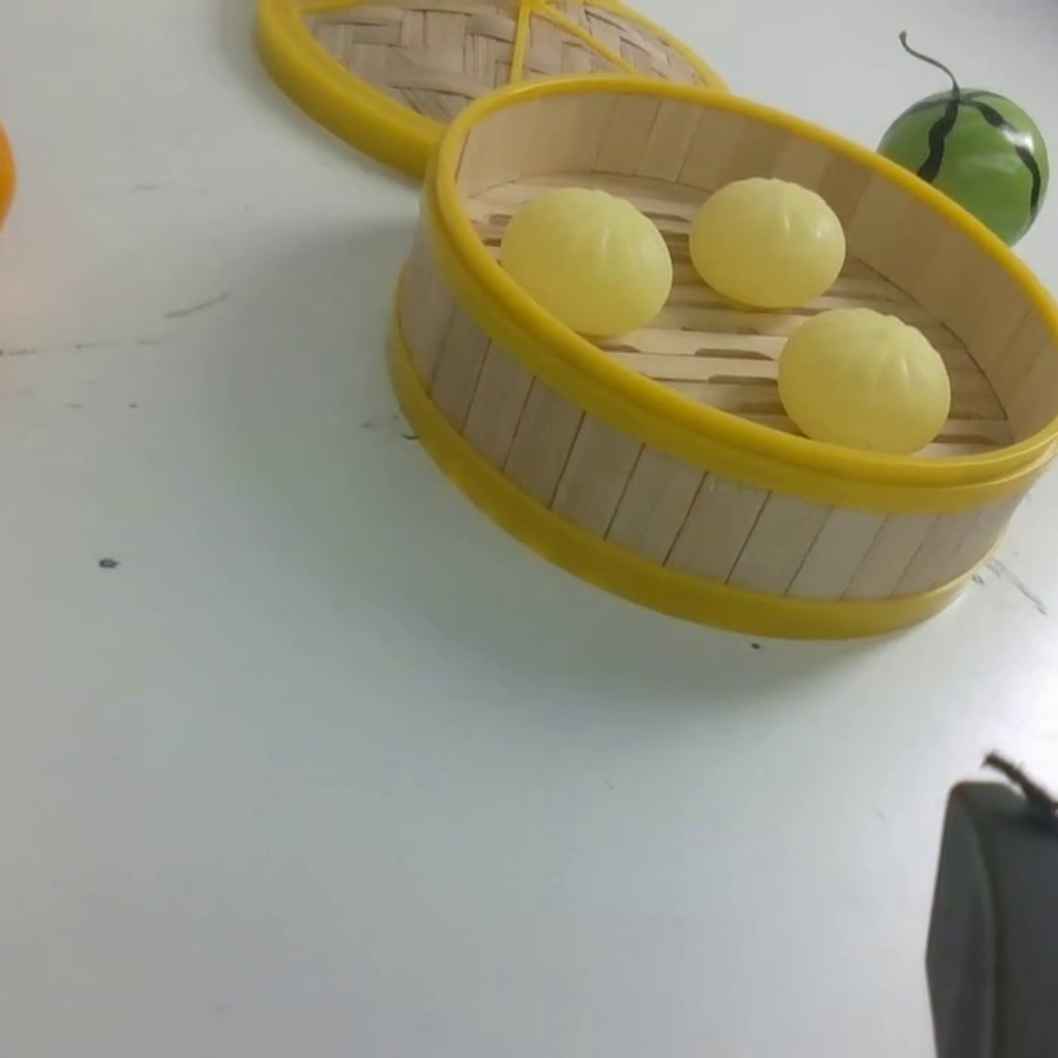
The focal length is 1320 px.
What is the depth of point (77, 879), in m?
0.271
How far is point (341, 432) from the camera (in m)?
0.398
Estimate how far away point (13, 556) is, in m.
0.326
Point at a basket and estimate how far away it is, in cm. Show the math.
Location: (620, 443)
Endpoints: (421, 224), (1020, 500)
Size in the image = √((1020 − 421)² + (500 − 224)²) = 660 px
Actual size ≈ 19.4 cm
Distance = focal length × actual size ÷ size in the image = 1320 × 19.4 ÷ 660 = 38.8 cm
